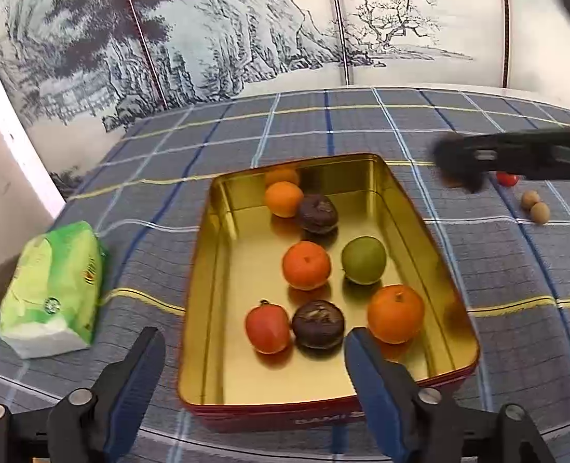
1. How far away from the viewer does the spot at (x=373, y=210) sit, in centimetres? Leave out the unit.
32.4
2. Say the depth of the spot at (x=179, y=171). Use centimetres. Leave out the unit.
45.4
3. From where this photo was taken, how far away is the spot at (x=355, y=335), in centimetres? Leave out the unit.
10.4
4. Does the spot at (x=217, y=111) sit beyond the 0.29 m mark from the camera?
yes
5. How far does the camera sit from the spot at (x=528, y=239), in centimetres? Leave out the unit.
26.0
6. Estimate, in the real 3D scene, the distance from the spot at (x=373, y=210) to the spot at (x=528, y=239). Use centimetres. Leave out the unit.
17.5
